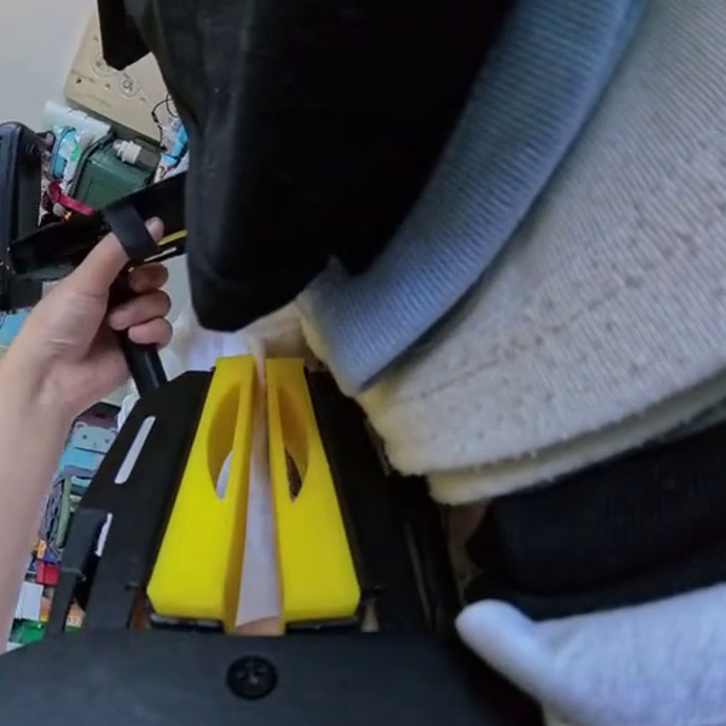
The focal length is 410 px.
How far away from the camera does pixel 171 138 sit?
6.192ft

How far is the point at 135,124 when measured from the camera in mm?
2337

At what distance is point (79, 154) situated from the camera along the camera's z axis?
6.626 feet

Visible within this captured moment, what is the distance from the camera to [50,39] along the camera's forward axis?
168.2 centimetres

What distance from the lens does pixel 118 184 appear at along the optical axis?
2227mm

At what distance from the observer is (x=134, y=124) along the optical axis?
233.4 centimetres
